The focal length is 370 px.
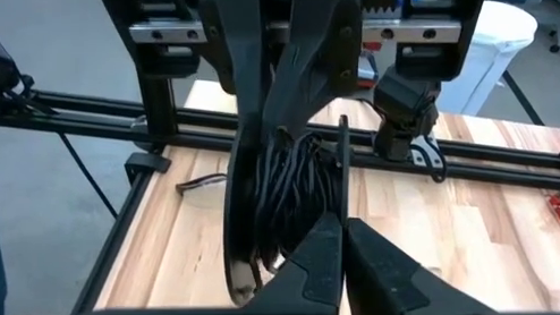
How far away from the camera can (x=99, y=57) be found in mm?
2104

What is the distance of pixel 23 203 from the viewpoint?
138.3 centimetres

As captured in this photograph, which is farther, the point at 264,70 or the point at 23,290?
the point at 23,290

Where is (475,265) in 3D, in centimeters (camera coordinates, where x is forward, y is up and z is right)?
(47.0, -14.6, 26.4)

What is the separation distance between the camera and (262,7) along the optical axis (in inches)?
6.66

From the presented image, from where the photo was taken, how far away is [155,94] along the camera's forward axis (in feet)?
1.705

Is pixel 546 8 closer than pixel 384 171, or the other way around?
pixel 384 171

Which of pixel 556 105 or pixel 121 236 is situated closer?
pixel 121 236

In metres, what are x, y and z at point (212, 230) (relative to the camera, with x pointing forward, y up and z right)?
(0.482, -0.095, -0.086)

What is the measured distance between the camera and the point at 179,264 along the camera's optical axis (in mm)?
445

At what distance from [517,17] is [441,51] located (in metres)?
1.755

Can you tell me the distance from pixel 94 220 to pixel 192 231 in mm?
1037

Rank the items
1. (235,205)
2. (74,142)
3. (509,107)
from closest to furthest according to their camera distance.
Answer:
1. (235,205)
2. (74,142)
3. (509,107)

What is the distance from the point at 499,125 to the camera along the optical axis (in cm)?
70.5

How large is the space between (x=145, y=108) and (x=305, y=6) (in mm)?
431

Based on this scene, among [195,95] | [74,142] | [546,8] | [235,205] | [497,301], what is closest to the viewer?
[235,205]

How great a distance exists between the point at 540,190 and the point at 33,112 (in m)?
0.825

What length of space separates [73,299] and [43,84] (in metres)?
1.207

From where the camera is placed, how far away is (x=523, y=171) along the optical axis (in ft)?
1.922

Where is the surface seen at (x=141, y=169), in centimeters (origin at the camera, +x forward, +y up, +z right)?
(54.6, -1.8, -19.9)

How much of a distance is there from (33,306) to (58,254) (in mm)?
174

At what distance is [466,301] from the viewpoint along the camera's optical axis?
58mm

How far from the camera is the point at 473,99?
170.1 cm
